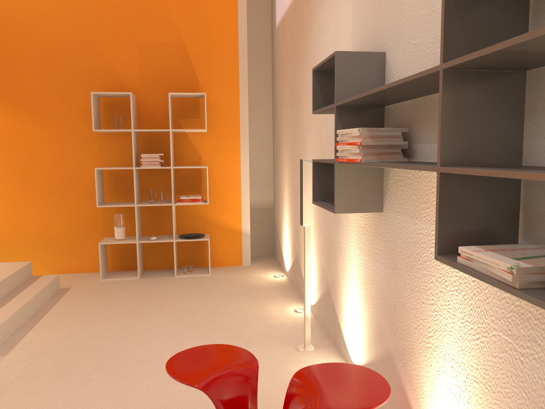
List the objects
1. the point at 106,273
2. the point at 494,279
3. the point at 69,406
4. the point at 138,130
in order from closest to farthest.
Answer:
the point at 494,279, the point at 69,406, the point at 138,130, the point at 106,273

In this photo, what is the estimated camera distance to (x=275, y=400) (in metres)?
2.61

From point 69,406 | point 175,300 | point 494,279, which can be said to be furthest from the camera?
point 175,300

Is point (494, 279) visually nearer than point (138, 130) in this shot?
Yes

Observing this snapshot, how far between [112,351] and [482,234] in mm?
2748

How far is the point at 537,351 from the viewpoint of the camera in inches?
51.3

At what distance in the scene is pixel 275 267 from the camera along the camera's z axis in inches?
221

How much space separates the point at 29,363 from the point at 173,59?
11.6ft

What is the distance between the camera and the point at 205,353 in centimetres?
216

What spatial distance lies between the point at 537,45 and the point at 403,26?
1198 millimetres

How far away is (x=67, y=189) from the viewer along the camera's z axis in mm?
5322

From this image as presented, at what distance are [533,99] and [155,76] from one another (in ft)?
15.3

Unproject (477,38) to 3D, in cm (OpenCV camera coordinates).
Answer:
(56, -45, 128)

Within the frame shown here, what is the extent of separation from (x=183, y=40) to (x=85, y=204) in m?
2.16

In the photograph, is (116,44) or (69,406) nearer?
(69,406)

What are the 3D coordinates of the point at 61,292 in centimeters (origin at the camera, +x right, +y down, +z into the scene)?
(-210, 87, 470)

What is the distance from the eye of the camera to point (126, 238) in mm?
5318

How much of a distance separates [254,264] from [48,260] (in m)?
2.36

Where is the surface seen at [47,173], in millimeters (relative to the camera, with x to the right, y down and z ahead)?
(-2518, -342, 5272)

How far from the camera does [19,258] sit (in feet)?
17.5

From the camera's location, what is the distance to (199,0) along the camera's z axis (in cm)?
532

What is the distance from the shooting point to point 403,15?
2.10 metres

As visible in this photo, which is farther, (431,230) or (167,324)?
(167,324)
